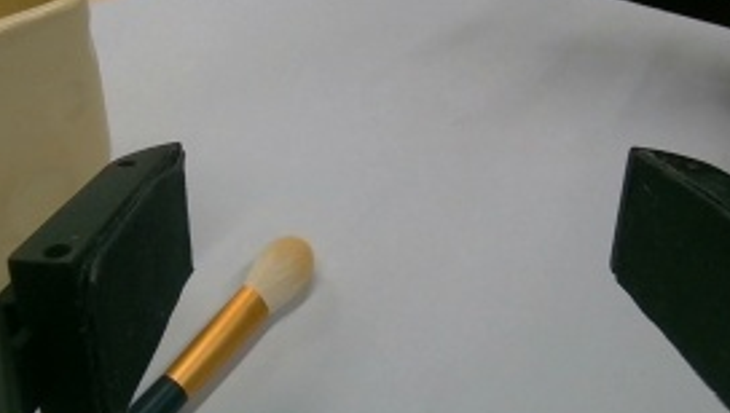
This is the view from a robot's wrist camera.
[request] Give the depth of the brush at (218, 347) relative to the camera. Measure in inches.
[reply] 8.3 inches
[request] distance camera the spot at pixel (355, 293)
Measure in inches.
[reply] 9.8 inches
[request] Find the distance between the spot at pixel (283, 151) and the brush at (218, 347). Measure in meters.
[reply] 0.135 meters
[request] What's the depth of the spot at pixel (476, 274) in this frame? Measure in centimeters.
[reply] 26.6 centimeters
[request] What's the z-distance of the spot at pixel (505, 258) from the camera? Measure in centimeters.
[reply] 27.7 centimeters
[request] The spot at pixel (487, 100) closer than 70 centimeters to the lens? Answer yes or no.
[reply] yes
